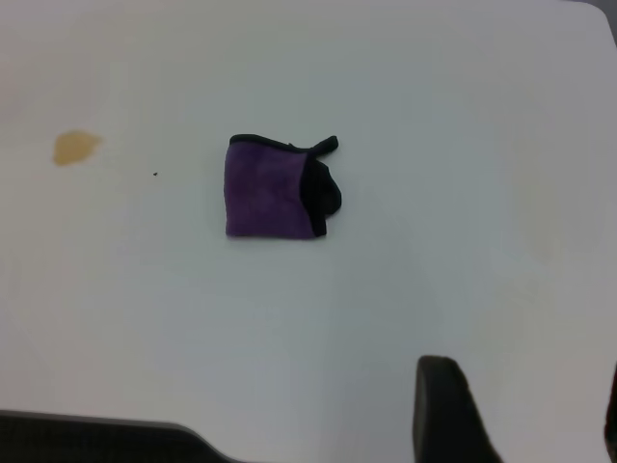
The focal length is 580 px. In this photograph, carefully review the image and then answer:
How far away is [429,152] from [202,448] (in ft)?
1.205

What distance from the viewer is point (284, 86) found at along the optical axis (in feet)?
2.182

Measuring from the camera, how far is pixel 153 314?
512 mm

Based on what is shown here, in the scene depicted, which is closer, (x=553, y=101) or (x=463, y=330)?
(x=463, y=330)

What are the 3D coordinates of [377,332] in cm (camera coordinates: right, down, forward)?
(6.4, 8.3, 51.0)

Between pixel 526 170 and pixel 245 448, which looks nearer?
pixel 245 448

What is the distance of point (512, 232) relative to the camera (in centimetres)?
57.0

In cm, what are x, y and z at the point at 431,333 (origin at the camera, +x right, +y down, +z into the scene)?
(11.1, 8.4, 51.1)

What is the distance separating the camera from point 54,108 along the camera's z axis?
63.4cm

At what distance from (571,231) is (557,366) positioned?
0.143m

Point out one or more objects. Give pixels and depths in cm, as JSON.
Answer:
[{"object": "rag", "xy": [281, 188], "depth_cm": 56.9}]

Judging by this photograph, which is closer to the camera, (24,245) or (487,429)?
(487,429)

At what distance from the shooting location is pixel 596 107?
66.3cm

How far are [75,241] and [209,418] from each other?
0.212 metres

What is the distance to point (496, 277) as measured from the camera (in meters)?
0.543

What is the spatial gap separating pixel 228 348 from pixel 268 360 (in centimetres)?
3.6

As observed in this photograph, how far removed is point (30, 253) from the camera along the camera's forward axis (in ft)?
1.773

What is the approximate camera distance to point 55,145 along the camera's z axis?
1.994 feet
